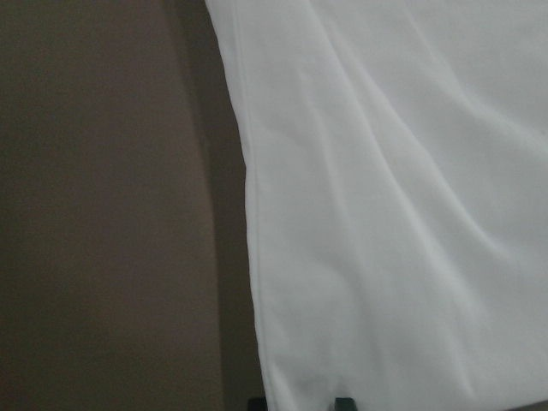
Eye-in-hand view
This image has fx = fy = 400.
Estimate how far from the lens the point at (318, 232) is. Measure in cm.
17.6 centimeters.
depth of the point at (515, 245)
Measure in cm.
19.2 centimeters.
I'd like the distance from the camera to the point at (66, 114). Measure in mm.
173 millimeters.
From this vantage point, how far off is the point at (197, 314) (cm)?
16.4 centimeters.
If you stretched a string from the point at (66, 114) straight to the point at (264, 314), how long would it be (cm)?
12.1 centimeters.
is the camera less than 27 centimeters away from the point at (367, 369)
Yes.
